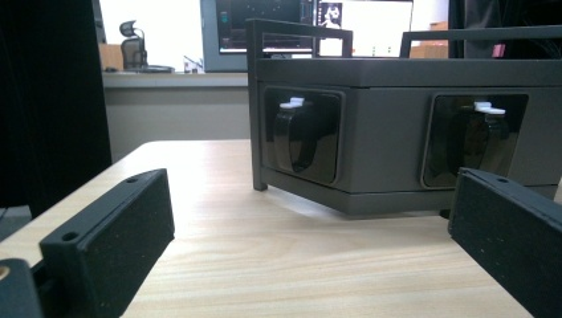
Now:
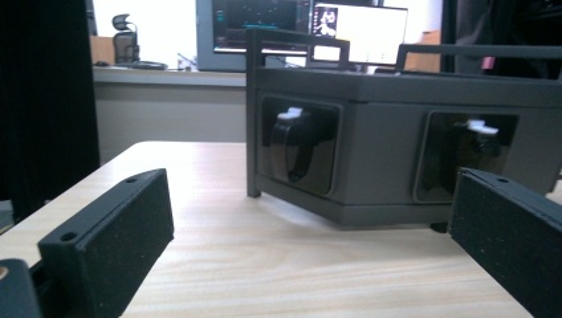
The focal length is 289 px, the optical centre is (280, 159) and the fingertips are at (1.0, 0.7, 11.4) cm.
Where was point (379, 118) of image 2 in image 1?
[382, 103]
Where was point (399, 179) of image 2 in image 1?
[405, 165]
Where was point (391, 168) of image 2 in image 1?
[397, 155]
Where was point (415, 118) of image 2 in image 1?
[419, 102]
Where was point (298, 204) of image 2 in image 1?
[305, 195]
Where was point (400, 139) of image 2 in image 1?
[405, 124]
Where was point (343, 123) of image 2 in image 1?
[346, 110]
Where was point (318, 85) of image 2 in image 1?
[319, 73]
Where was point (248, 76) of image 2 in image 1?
[249, 68]
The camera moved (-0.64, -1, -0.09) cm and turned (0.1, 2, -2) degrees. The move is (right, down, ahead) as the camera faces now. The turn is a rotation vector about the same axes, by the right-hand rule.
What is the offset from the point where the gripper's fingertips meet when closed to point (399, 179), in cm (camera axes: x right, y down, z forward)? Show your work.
Match in image 1: (405, 165)
Lens distortion: small
Corrected for the turn = (405, 165) rotated by (-0.1, -2, 2) degrees = (393, 170)
Disparity in y = 170 - 179 = -9 px, too small to triangulate
Depth by eye ≈ 30.4 cm
Right of the camera = (x - centre x) · depth / focal length = (399 - 280) · 30.4 / 289 = 12.5 cm
Down from the camera = (y - centre y) · depth / focal length = (179 - 159) · 30.4 / 289 = 2.1 cm
From the fingertips = (right, down, depth) - fingertips = (12.5, 2.1, 30.4) - (1.0, 0.7, 11.4) = (11.5, 1.4, 19.0) cm
Would closing now pinch that exact spot? no
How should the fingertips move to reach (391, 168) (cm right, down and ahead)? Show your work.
Match in image 1: (397, 155)
Lens distortion: small
Corrected for the turn = (397, 155) rotated by (-0.1, -2, 2) degrees = (385, 159)
Disparity in y = 159 - 168 = -9 px, too small to triangulate
Depth by eye ≈ 29.9 cm
Right of the camera = (x - centre x) · depth / focal length = (391 - 280) · 29.9 / 289 = 11.5 cm
Down from the camera = (y - centre y) · depth / focal length = (168 - 159) · 29.9 / 289 = 0.9 cm
From the fingertips = (right, down, depth) - fingertips = (11.5, 0.9, 29.9) - (1.0, 0.7, 11.4) = (10.5, 0.2, 18.5) cm
Would closing now pinch that exact spot? no
